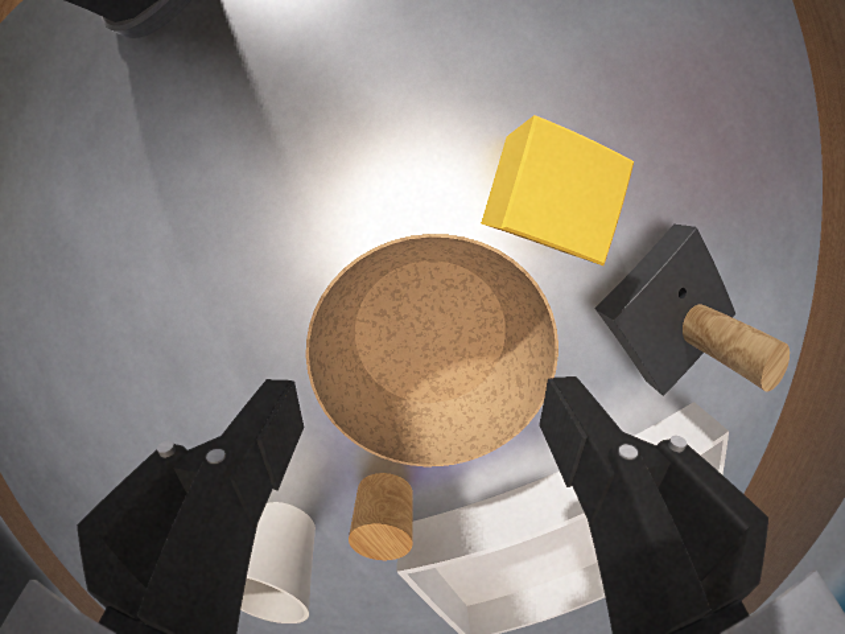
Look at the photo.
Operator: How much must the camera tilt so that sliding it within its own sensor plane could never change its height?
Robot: approximately 17 degrees
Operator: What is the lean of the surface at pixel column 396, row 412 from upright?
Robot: approximately 29 degrees
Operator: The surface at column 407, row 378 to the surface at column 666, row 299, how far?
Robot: approximately 6.2 in
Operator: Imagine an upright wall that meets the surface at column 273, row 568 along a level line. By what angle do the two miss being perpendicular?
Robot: approximately 82 degrees
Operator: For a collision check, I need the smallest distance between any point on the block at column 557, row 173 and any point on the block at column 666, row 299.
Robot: approximately 1.6 in
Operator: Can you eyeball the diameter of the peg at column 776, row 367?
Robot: approximately 1.0 in
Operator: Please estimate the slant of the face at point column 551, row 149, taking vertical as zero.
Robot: approximately 90 degrees
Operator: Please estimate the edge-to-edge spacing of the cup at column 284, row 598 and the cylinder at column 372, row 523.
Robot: approximately 1.7 in
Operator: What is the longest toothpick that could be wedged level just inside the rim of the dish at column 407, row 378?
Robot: approximately 4.4 in
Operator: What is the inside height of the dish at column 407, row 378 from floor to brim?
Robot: approximately 1.5 in
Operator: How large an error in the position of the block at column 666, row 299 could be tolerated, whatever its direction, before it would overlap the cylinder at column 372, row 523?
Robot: approximately 6.6 in
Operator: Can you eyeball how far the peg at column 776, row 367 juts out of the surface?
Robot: approximately 2.7 in
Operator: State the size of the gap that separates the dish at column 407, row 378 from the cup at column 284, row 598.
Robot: approximately 4.4 in
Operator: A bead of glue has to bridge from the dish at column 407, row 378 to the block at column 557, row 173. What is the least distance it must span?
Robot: approximately 0.3 in
